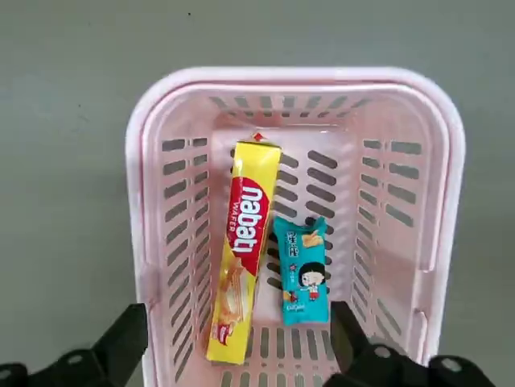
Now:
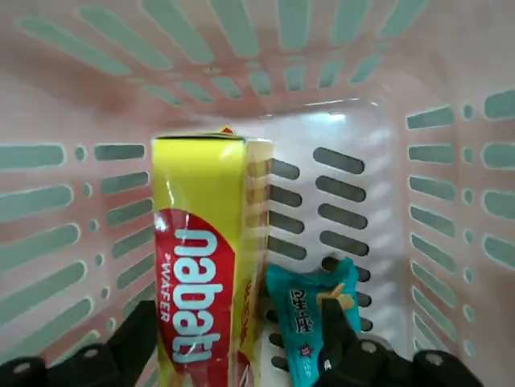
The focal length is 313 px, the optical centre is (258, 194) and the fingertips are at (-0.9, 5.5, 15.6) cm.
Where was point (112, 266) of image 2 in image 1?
[194, 205]
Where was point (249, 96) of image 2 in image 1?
[276, 116]
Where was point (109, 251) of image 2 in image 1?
[194, 196]
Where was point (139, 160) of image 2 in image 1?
[205, 147]
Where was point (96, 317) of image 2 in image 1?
[188, 231]
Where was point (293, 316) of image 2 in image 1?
[288, 246]
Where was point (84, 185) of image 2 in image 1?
[188, 160]
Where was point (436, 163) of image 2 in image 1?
[372, 167]
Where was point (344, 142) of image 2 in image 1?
[327, 149]
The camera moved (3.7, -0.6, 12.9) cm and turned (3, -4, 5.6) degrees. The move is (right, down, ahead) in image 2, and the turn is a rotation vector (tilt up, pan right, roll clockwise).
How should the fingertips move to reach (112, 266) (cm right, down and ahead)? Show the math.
Same point in image 1: (194, 205)
Lens distortion: small
Corrected for the turn = (194, 205) rotated by (-3, 4, -5.6) degrees = (218, 226)
Disparity in x = 218 - 112 = 106 px
Pixels from centre = 218 - 258 = -40 px
Depth = (focal length * move right - pixels from centre * move ahead) / disparity = (313 * 3.7 - (-40) * 12.9) / 106 = (1158.1 - (-516)) / 106 = 1674.1 / 106 = 15.8 cm
Right of the camera = (x - centre x) * depth / focal length = (112 - 258) * 15.8 / 313 = -7.4 cm
Down from the camera = (y - centre y) * depth / focal length = (266 - 194) * 15.8 / 313 = 3.6 cm
Offset = (right, down, depth) - fingertips = (-7.4, 3.6, 15.8) - (-0.9, 5.5, 15.6) = (-6.5, -1.9, 0.2) cm
Would the fingertips close on that exact spot? no
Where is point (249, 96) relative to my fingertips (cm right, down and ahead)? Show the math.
Same point in image 1: (276, 116)
Lens distortion: small
Corrected for the turn = (276, 116) rotated by (-3, 4, -5.6) degrees = (291, 130)
Disparity in x = 291 - 249 = 42 px
Pixels from centre = 291 - 258 = 33 px
Depth = (focal length * move right - pixels from centre * move ahead) / disparity = (313 * 3.7 - 33 * 12.9) / 42 = (1158.1 - 425.7) / 42 = 732.4 / 42 = 17.4 cm
Right of the camera = (x - centre x) * depth / focal length = (249 - 258) * 17.4 / 313 = -0.5 cm
Down from the camera = (y - centre y) * depth / focal length = (96 - 194) * 17.4 / 313 = -5.4 cm
Offset = (right, down, depth) - fingertips = (-0.5, -5.4, 17.4) - (-0.9, 5.5, 15.6) = (0.4, -10.9, 1.8) cm
Would the fingertips close on that exact spot? no
